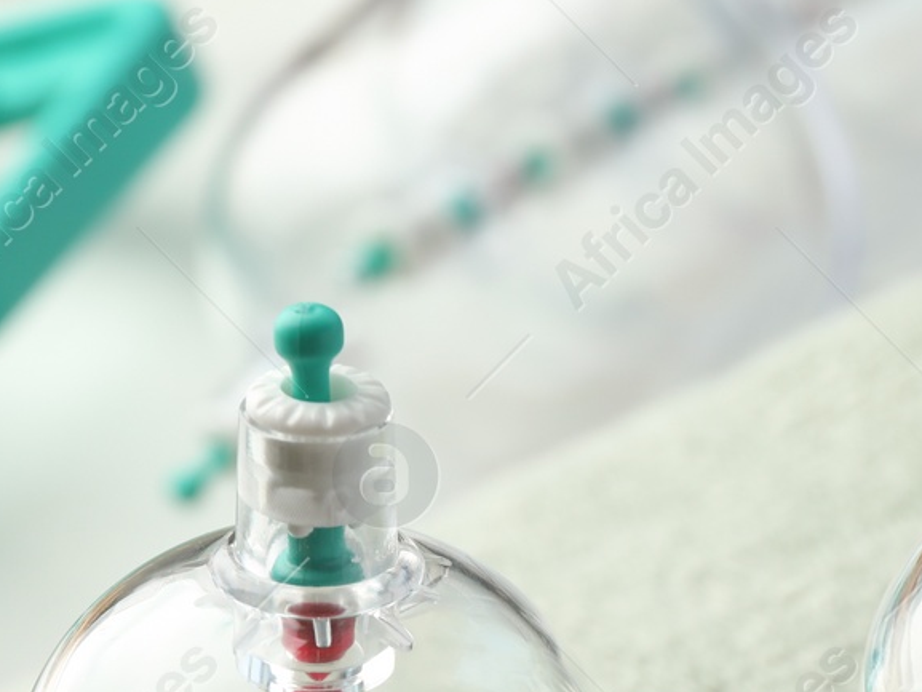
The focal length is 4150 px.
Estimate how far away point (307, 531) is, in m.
0.29
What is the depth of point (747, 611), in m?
0.37
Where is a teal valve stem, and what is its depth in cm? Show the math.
Pixel: (313, 384)
Edge pixels: (309, 302), (318, 587)
Span in pixels = √((318 − 309)² + (587 − 302)²) = 285 px
True span ≈ 1.9 cm
Depth = focal length × true span / span in pixels = 4150 × 1.9 / 285 = 27.7 cm
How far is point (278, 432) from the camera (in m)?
0.28
